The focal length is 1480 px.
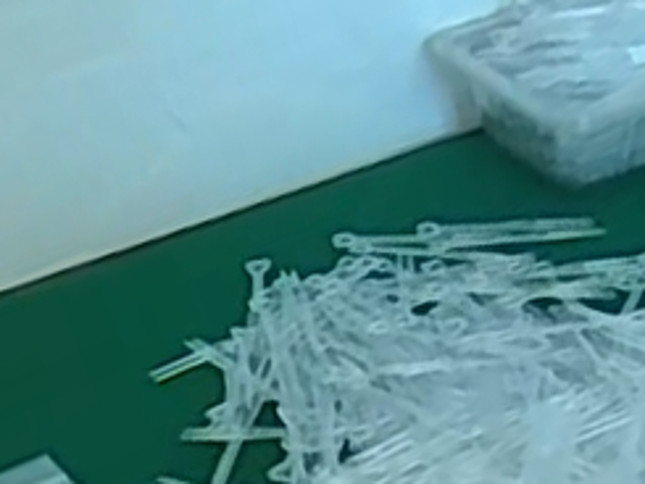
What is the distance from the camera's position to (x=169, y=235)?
2.420 feet

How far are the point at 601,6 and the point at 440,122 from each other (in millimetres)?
107

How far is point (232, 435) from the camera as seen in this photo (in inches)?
23.54

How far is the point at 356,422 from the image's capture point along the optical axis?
0.584m

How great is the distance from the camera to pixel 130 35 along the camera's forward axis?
72.0 centimetres

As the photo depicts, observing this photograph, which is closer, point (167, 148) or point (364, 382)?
point (364, 382)

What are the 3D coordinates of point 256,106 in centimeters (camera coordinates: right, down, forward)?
(-3.2, -6.7, 74.3)

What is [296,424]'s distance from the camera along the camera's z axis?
1.926 ft

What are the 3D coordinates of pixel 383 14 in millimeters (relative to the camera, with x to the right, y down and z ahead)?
(32, -120, 791)

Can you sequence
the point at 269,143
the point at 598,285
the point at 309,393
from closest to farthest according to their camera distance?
1. the point at 309,393
2. the point at 598,285
3. the point at 269,143

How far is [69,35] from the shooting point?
2.344 ft

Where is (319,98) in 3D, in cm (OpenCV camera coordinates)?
(-0.1, -7.3, 76.1)

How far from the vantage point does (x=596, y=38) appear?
2.481 feet

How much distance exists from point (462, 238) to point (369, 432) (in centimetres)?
16.6

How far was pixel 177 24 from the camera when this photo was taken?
2.382 feet

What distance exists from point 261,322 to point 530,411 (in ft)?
0.495

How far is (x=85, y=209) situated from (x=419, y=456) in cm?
25.2

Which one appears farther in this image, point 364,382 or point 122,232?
point 122,232

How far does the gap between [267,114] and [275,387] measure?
0.184 m

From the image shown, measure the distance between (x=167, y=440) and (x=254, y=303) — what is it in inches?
3.65

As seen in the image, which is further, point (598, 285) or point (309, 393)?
point (598, 285)

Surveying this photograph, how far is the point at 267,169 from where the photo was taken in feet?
2.440

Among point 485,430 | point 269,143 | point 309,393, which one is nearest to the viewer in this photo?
point 485,430
